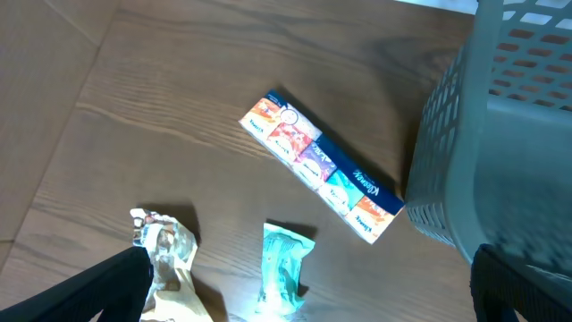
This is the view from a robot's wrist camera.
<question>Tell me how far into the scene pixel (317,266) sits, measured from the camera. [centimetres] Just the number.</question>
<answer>45.1</answer>
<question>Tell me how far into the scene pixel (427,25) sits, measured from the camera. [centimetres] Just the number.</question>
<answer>52.5</answer>
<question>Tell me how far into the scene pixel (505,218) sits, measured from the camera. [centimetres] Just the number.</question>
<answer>40.8</answer>
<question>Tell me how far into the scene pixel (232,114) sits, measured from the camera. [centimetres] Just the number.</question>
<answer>51.7</answer>
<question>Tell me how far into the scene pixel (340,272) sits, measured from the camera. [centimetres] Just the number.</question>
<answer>44.7</answer>
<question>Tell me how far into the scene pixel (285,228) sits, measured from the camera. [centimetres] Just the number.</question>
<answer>46.8</answer>
